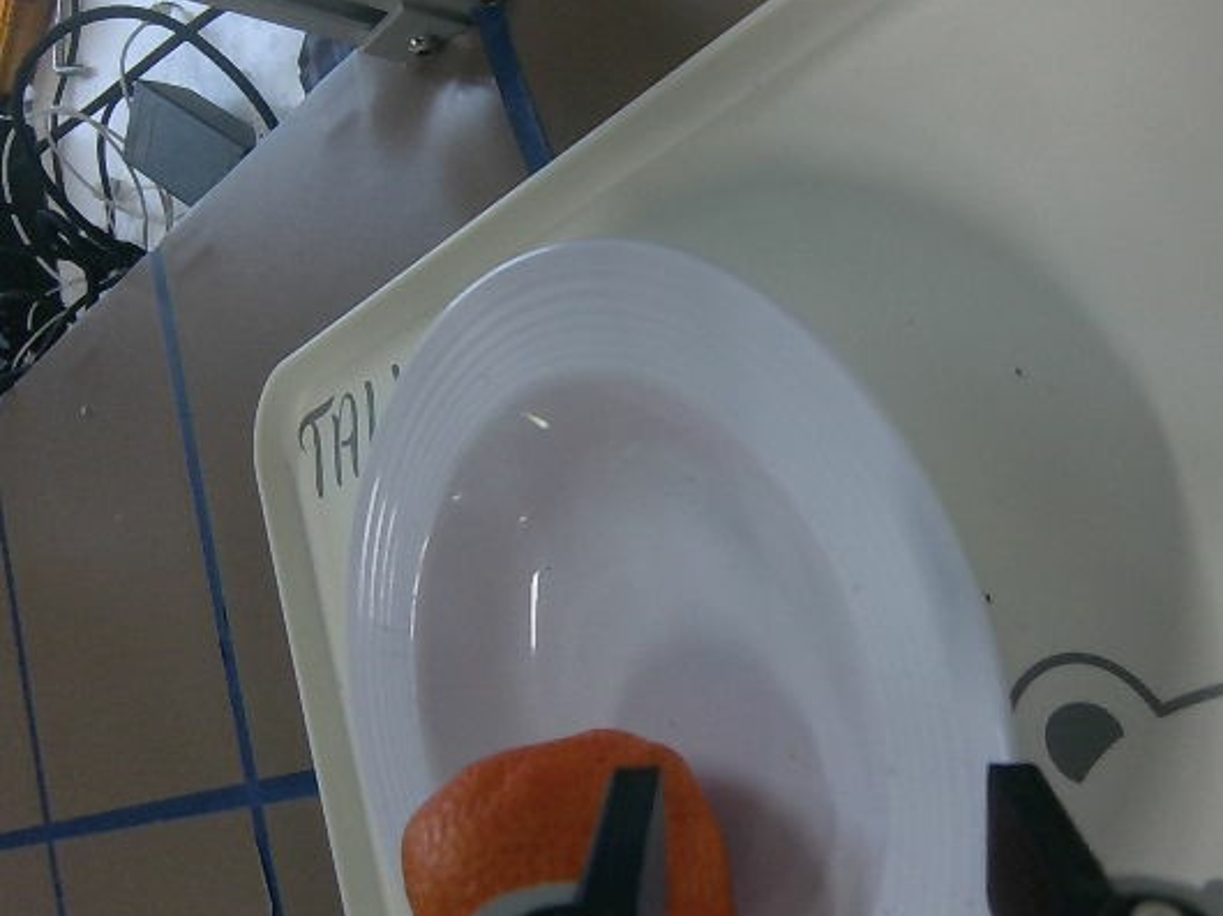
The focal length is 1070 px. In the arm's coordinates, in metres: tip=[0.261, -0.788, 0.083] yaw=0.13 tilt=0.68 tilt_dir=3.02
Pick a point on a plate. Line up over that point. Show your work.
Plate: at (642, 520)
Where the gripper would land: (974, 756)
Offset right in the picture ≈ -0.096 m
Offset up in the picture ≈ 0.043 m
Picture right, in the arm's axes = (cos(yaw), sin(yaw)) = (cos(0.13), sin(0.13)) = (0.992, 0.130)
Picture up, in the arm's axes = (-sin(yaw), cos(yaw)) = (-0.130, 0.992)
Move = offset right × picture right + offset up × picture up = -0.096 × (0.992, 0.130) + 0.043 × (-0.130, 0.992) = (-0.101, 0.030) m
Target = tip + move = (0.261, -0.788) + (-0.101, 0.030) = (0.160, -0.758) m
Length of the move = √((-0.101)² + 0.030²) = 0.105 m
Lined up before the move (within 0.02 m)? 0.105 ≥ 0.02, so no
